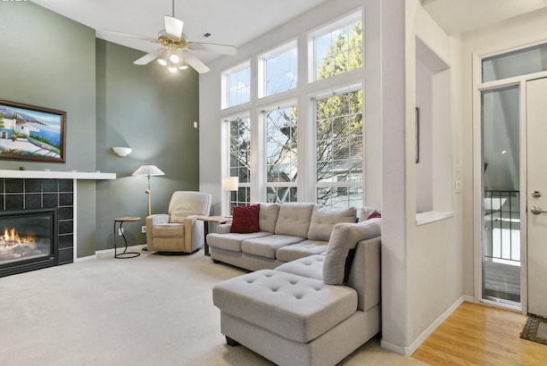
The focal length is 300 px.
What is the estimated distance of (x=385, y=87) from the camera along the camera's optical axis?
221 centimetres

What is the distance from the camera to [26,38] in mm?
4231

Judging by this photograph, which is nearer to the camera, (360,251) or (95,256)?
(360,251)

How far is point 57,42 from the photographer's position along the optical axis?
453cm

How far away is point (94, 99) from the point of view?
4964 millimetres

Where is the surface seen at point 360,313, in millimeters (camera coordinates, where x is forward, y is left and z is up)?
(2107, -598, -902)

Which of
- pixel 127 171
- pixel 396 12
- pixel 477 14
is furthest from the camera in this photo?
pixel 127 171

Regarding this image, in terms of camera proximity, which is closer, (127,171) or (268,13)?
(268,13)

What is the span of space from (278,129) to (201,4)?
219 cm

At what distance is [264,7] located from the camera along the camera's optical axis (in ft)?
14.5

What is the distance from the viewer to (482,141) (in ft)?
10.1

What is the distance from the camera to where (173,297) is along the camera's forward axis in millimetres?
3176

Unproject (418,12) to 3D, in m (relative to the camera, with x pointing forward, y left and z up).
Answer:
(2.33, -1.11, 1.31)

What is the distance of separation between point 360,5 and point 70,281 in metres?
5.05

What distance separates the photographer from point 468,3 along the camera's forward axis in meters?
2.35

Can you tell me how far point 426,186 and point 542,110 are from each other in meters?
1.17

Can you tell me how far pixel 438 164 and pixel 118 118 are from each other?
17.1 ft

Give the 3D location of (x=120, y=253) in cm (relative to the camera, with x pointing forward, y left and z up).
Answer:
(532, 268, -122)

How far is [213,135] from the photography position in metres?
6.39

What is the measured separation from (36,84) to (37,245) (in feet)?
7.58

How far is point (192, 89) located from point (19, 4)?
3.04m

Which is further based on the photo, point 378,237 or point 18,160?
point 18,160

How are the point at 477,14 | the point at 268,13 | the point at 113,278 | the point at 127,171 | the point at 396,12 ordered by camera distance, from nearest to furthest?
the point at 396,12 → the point at 477,14 → the point at 113,278 → the point at 268,13 → the point at 127,171
